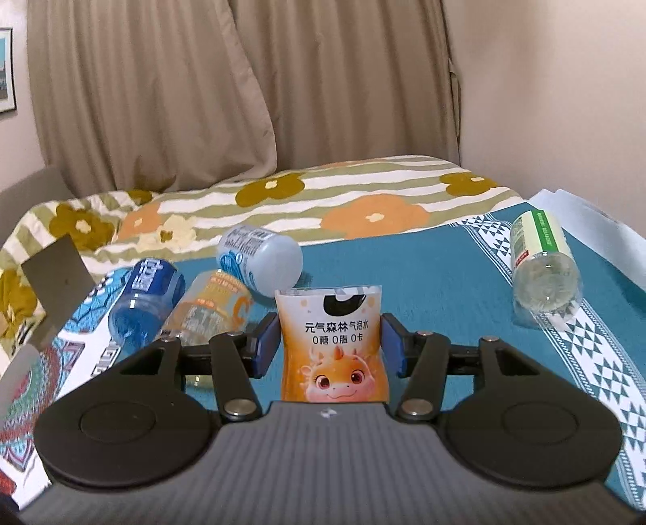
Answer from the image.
- Who's farther from the camera here, pixel <109, 390> or the orange cup seen at <333, 347>?
= orange cup seen at <333, 347>
- How much farther from the viewer is pixel <439, 123> than the floral striped blanket seen at <323, 198> in m? A rough figure will do.
= 0.37
- Depth reading at the green-labelled bottle seen at <541, 263> in m? A rough figure will do.
= 0.19
- Quick sanity check: pixel <125, 206> more than 0.7 m out from the camera?
= yes
- Which of pixel <556, 219> and pixel <325, 383> is at the greater distance from the camera?
= pixel <556, 219>
- how far away is pixel <211, 285> from the camera in this shot
Measure in m. A rough figure will do.
= 0.22
- So how far away from us is pixel <212, 135> in this picture in m? A rough figure will do.
= 1.23
